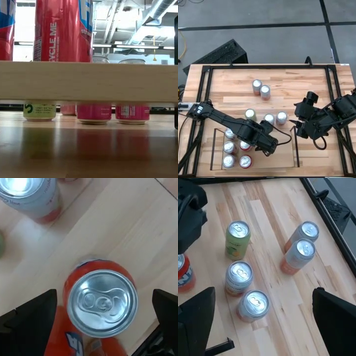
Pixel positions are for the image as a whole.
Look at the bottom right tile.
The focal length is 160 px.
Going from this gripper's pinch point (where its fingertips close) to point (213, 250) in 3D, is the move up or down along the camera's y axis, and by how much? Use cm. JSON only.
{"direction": "up", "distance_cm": 7.2}

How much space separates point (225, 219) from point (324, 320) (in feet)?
1.734

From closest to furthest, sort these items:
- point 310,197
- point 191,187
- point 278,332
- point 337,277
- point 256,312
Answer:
point 191,187 → point 256,312 → point 278,332 → point 337,277 → point 310,197

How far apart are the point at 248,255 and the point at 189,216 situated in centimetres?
34.9

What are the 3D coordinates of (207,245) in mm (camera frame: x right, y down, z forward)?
(-191, -69, 494)

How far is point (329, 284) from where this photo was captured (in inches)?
21.87

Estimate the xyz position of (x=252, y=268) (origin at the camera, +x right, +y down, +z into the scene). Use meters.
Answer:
(-0.047, 0.005, 0.503)

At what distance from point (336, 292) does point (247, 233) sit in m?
0.358

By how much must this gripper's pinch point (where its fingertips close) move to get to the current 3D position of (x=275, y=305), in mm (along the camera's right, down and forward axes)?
(24, 94, 366)

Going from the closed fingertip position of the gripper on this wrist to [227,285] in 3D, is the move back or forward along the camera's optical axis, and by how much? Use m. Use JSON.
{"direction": "forward", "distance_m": 0.284}

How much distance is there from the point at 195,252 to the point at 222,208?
223 mm

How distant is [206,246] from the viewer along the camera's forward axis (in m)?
0.492

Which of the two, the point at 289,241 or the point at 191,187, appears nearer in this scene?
the point at 191,187

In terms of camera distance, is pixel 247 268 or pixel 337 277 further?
pixel 337 277

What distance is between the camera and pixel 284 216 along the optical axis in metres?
0.625

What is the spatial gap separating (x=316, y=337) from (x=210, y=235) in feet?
1.481

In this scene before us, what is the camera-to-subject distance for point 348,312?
0.078m

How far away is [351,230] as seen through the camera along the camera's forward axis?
2.069 metres

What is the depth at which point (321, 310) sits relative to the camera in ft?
0.318

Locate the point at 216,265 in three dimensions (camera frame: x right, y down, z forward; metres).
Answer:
(-0.154, -0.005, 0.476)

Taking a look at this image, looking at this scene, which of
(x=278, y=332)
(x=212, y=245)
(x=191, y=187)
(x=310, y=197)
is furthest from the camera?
(x=310, y=197)

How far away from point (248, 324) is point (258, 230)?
0.319 meters

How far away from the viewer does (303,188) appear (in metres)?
0.716

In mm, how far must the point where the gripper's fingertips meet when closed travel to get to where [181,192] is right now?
158

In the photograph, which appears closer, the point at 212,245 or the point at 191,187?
the point at 191,187

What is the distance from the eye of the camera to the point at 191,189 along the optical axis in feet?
0.598

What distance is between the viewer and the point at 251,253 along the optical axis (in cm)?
52.3
